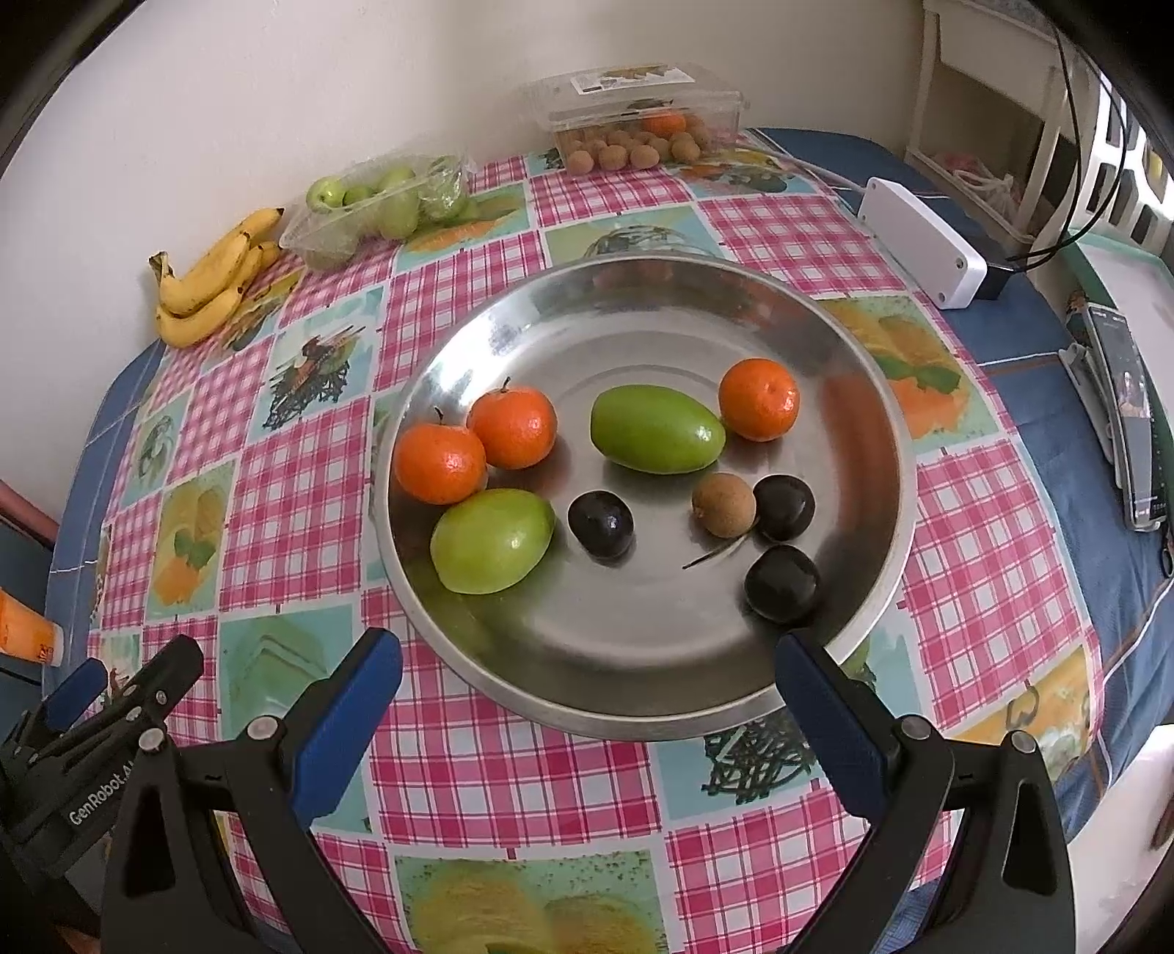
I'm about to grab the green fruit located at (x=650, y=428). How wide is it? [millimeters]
approximately 36 millimeters

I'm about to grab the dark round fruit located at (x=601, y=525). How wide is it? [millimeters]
approximately 23 millimeters

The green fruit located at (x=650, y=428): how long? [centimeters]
approximately 5.6 centimeters

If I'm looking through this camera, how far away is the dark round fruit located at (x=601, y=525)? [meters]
approximately 0.173 meters

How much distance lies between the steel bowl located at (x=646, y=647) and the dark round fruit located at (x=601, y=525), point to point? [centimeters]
approximately 5.2 centimeters

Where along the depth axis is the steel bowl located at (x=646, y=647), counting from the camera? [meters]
approximately 0.171 meters

